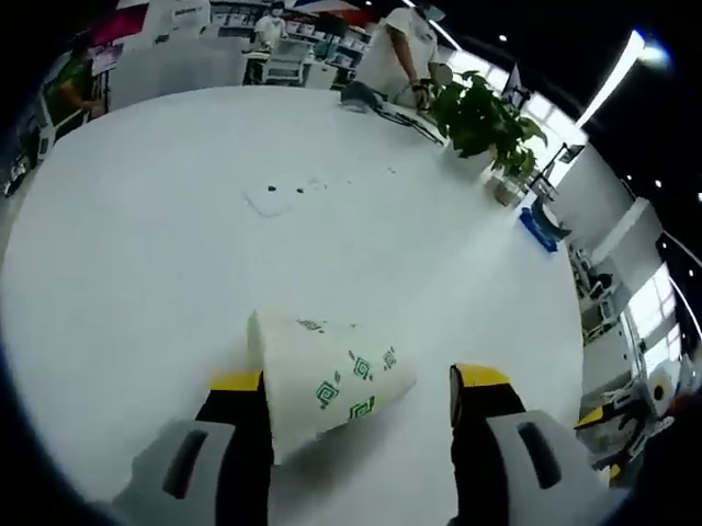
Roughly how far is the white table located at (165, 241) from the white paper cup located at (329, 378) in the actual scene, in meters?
0.194 m

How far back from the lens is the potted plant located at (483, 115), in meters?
0.430 m

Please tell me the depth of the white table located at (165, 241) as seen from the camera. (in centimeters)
16.0 cm

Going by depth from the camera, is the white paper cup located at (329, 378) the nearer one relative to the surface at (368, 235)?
Yes

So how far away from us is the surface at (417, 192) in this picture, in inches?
15.2 in

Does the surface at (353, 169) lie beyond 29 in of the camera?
No

